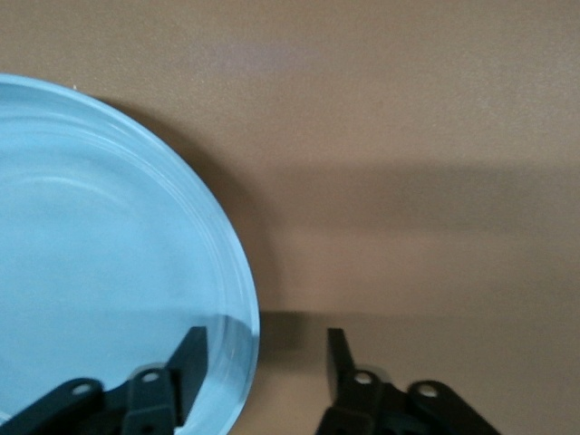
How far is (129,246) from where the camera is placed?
16.1cm

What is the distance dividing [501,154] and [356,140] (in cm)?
6.5

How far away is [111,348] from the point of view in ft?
0.568

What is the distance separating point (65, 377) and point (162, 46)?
168 mm

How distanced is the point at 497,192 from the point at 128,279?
17.5 cm

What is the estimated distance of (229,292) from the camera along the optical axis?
0.160m

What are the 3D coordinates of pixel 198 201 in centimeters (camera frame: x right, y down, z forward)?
(-3.9, -0.7, 14.5)

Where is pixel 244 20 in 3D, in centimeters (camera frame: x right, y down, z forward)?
(-2.0, -8.2, 14.4)

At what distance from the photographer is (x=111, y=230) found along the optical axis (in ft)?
0.525

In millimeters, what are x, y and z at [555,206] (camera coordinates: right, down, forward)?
(120, -6, 158)

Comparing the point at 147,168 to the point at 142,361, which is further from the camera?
the point at 142,361

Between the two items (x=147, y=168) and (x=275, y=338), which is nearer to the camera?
(x=147, y=168)

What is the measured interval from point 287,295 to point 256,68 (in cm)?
10.4

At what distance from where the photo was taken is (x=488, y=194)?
0.518ft

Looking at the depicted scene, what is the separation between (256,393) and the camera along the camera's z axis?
0.183 meters

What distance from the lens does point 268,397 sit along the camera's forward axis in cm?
18.3

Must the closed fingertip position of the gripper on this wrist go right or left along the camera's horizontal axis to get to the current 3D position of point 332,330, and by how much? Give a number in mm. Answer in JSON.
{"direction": "right", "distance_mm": 28}

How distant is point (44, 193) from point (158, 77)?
74 millimetres

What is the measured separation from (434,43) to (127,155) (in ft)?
0.450

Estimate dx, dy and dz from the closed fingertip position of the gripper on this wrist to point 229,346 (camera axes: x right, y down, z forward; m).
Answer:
(-0.019, 0.001, 0.002)

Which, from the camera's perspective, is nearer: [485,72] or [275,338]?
[485,72]

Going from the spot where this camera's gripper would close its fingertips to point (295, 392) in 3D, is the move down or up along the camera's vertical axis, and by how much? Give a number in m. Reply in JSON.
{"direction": "down", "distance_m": 0.031}

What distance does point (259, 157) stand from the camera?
0.156 m

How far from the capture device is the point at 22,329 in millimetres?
172

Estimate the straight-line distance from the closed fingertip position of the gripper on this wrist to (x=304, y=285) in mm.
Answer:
33
